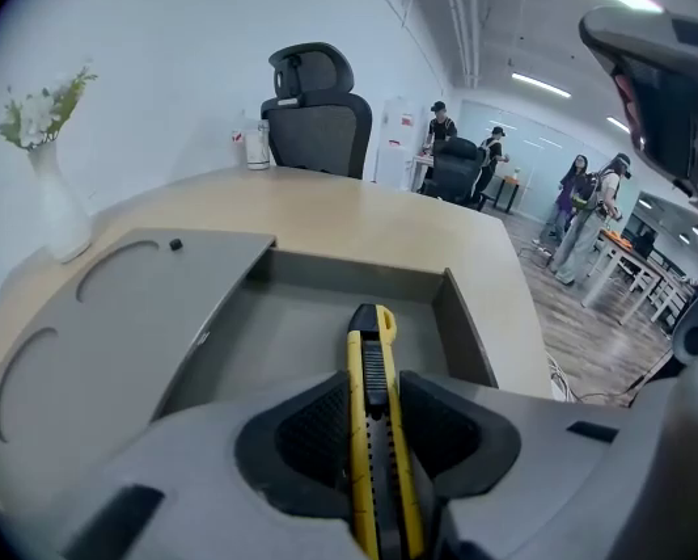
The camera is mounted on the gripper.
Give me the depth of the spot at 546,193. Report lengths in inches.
114 inches.

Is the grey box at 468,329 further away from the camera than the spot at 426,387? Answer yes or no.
Yes.

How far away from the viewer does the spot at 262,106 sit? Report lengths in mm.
592 millimetres.

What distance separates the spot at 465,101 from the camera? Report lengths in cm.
301 centimetres.

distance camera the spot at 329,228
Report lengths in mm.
282 millimetres.

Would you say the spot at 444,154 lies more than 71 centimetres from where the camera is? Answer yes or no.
Yes.

